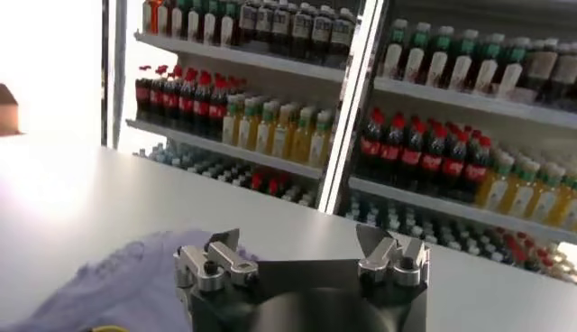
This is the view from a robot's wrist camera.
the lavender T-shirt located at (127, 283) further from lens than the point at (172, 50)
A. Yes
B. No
B.
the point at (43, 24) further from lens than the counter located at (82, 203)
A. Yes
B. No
A.
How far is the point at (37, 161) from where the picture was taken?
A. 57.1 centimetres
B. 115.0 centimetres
A.
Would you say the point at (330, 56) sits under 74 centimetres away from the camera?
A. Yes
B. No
B.
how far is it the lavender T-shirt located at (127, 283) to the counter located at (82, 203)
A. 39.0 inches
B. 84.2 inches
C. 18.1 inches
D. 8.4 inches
D.
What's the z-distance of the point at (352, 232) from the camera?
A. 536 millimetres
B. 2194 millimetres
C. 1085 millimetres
A.
